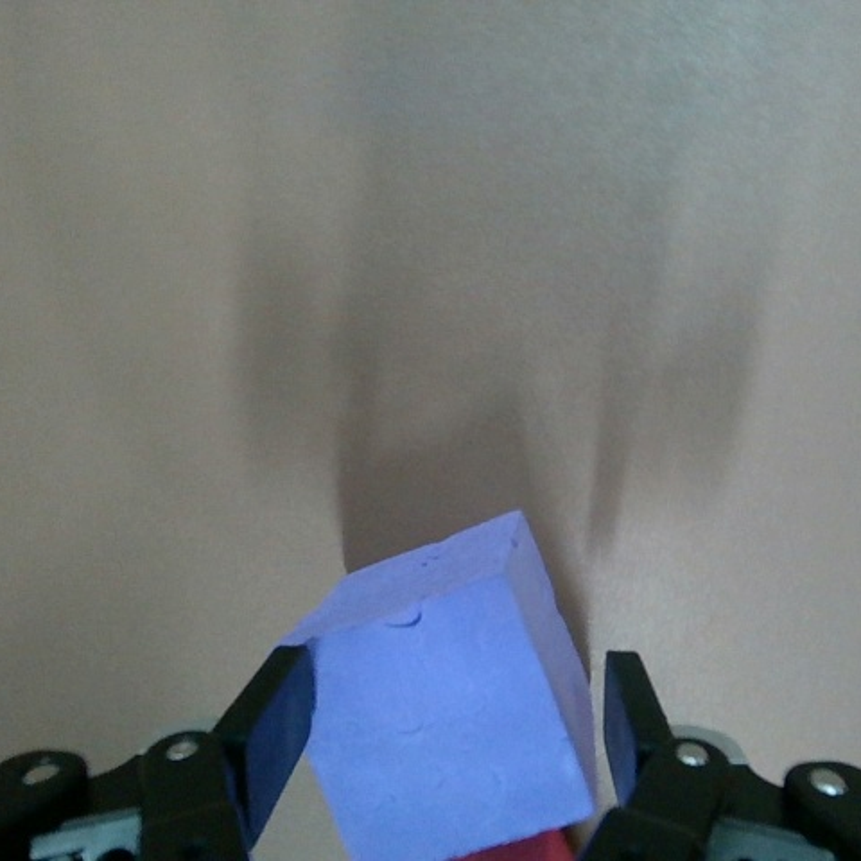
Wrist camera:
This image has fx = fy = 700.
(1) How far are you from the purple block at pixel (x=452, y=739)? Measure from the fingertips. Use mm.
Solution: 14
